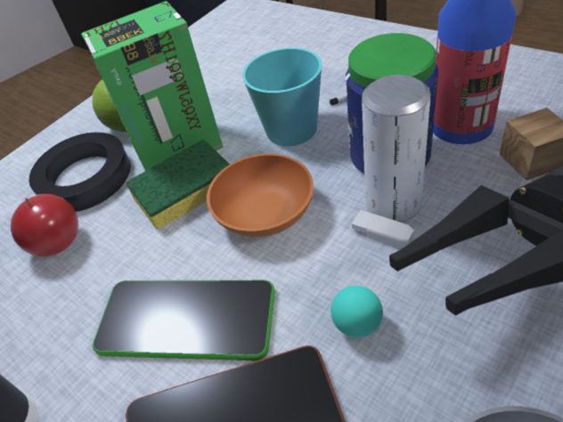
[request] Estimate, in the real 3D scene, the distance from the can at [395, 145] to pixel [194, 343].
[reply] 23.2 centimeters.
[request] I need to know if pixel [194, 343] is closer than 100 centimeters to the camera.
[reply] Yes.
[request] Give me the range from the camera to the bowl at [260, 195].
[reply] 53.5 centimeters.
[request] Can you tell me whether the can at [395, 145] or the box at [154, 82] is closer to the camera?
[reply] The can.
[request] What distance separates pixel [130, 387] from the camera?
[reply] 41.2 centimeters.
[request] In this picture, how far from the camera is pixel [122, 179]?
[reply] 58.2 centimeters.
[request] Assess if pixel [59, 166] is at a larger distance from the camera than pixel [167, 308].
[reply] Yes.
